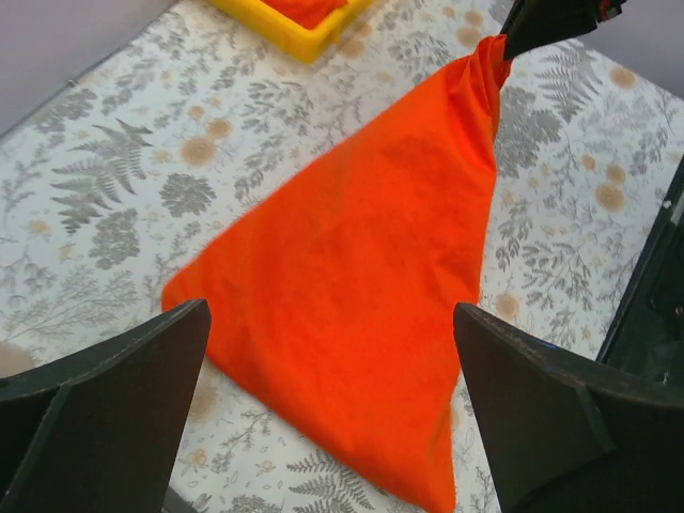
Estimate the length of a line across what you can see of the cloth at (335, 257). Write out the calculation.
Real size ≈ 28.3 cm
Edges: (212, 242), (479, 276)
Size in the image = √((479 - 212)² + (276 - 242)²) = 269 px
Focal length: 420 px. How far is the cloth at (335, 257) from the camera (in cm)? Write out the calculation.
Distance = focal length · real size / size in the image = 420 · 28.3 / 269 = 44.2 cm
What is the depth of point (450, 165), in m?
0.421
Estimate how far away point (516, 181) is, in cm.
53.9
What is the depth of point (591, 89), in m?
0.607
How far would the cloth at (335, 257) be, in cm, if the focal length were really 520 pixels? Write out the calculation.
Distance = focal length · real size / size in the image = 520 · 28.3 / 269 = 54.7 cm
